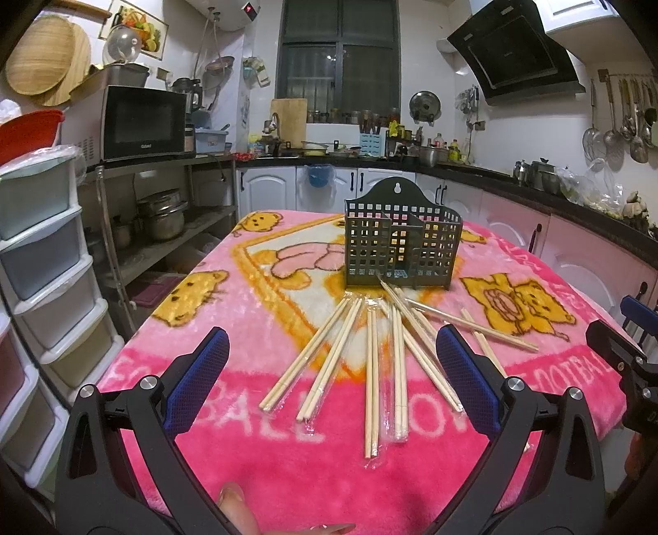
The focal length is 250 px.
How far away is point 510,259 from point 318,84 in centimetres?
228.6

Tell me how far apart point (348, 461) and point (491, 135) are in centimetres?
202.7

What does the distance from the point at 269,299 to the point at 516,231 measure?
30.71 inches

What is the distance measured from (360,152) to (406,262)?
6.221 feet

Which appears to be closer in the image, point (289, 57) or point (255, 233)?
point (255, 233)

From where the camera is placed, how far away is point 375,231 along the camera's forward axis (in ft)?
1.161

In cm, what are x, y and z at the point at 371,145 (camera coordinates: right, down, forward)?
(37.0, -101.3, 202.3)

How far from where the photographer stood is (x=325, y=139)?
2021mm

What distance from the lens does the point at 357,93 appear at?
1957 millimetres

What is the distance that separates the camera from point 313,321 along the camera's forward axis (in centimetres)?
30.3

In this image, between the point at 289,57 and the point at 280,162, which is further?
the point at 289,57

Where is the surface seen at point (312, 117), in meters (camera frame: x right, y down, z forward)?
(-0.141, -1.297, 2.007)

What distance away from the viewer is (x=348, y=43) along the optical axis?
175.6cm

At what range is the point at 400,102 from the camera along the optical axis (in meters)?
1.885

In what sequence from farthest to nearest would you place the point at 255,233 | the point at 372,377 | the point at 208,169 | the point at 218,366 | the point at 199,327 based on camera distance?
the point at 208,169 > the point at 255,233 > the point at 199,327 > the point at 372,377 > the point at 218,366

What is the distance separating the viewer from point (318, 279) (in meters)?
0.401

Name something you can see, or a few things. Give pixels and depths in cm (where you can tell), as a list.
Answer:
- counter (563, 203)
- blanket-covered worktop (255, 436): 15.7 cm
- utensil caddy (401, 251): 38.5 cm

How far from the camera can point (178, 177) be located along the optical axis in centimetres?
146.3
